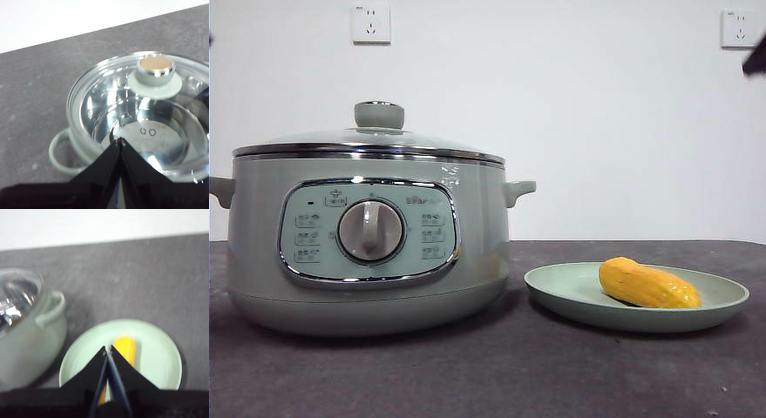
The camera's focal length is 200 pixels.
[request] How far is it from pixel (207,21) over to the sage-green steamer near (80,141)?
(1) 2045 millimetres
(2) 823 millimetres
(3) 1297 millimetres
(4) 522 millimetres
[reply] 2
[request] Which of these two is further from the camera: pixel (17,78), the sage-green steamer near (80,141)?
(1) the sage-green steamer near (80,141)
(2) pixel (17,78)
[reply] 2
[request] 500 millimetres: is pixel (104,104) farther than that from the camera?
(1) Yes
(2) No
[reply] 2
[request] Depth order question: does pixel (90,103) come after pixel (96,157) going away from the camera?
(1) No
(2) Yes
[reply] 2
